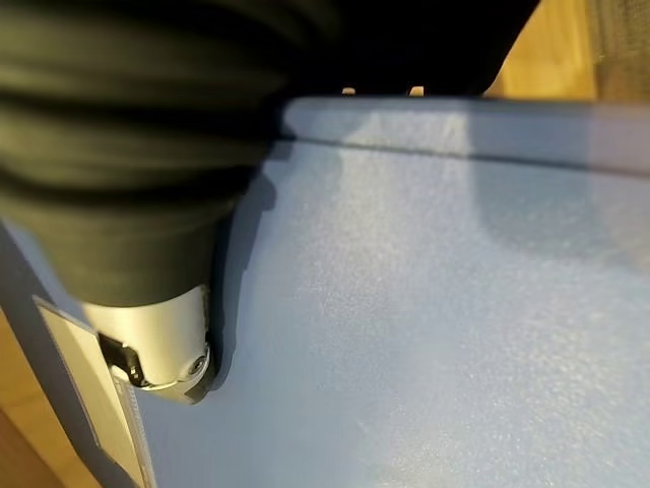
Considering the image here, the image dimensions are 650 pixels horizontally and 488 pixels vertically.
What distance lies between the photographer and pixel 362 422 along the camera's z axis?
90 millimetres

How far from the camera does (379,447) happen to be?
0.09 meters

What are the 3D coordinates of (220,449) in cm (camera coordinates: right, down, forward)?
(-3.8, 8.1, 13.8)

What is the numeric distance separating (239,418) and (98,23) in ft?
0.40

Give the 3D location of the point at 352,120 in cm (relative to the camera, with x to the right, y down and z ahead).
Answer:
(0.9, -2.7, 6.2)

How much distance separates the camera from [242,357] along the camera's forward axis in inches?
4.26

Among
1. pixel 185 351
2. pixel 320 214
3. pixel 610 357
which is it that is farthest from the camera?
pixel 185 351

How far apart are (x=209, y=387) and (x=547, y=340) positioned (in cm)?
10.6

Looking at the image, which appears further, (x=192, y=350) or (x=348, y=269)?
(x=192, y=350)

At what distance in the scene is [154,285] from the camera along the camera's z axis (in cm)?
8.2

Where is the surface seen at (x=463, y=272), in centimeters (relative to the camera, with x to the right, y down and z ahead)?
(3.0, 0.3, 6.2)

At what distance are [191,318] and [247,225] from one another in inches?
1.31

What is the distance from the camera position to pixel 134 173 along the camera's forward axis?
0.202 feet

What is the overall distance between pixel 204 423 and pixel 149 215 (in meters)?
0.11

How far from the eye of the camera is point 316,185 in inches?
2.82

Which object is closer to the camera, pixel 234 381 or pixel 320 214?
pixel 320 214

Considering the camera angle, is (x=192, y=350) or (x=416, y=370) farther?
(x=192, y=350)

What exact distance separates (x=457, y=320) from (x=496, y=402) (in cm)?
2.0

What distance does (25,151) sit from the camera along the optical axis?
5.9cm

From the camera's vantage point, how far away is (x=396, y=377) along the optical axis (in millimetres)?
79

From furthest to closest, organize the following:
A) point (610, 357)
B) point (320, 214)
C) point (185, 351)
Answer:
point (185, 351), point (320, 214), point (610, 357)

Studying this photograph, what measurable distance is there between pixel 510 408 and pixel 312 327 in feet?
0.16

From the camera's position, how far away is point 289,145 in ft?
0.23
